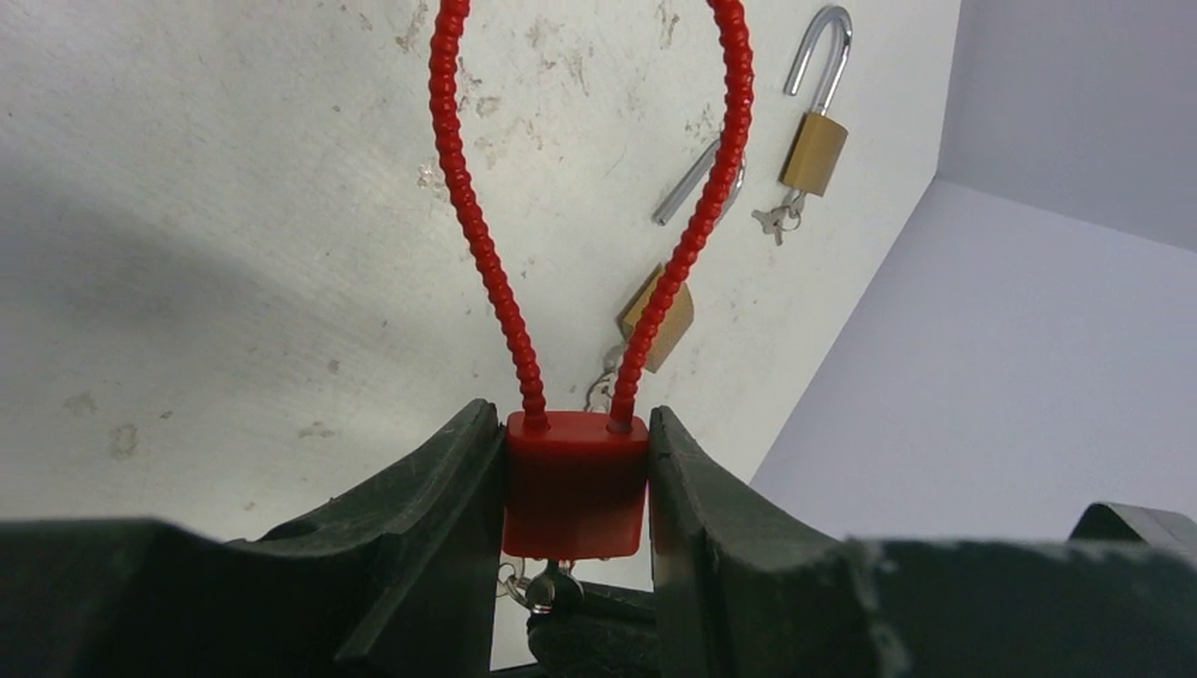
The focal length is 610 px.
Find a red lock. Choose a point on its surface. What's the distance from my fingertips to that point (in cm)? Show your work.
Where the fingertips would meet: at (574, 416), depth ≈ 14.9 cm
Red lock: at (575, 465), depth ≈ 13.5 cm
Ahead = object depth − fingertip depth = 13.5 − 14.9 = -1.4 cm
Right of the fingertips ≈ 0.1 cm
Down from the fingertips ≈ 0.9 cm
Total distance = √(ahead² + right² + down²) = √((-1.4)² + 0.1² + 0.9²) = 1.7 cm
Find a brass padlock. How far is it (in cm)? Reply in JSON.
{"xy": [820, 137], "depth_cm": 42.4}
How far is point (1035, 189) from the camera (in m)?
0.77
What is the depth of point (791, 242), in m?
0.50
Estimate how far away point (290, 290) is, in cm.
19.0
